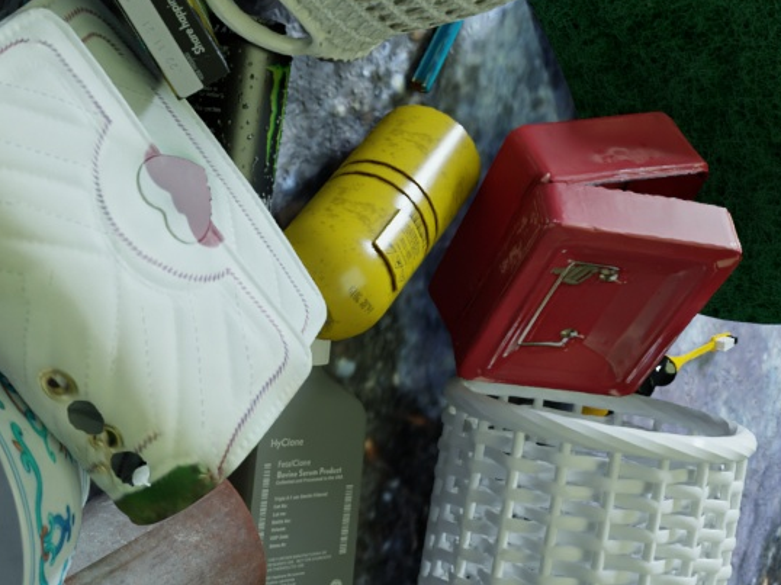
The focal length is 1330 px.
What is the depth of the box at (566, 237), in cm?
79.7
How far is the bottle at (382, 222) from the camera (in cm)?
72.8
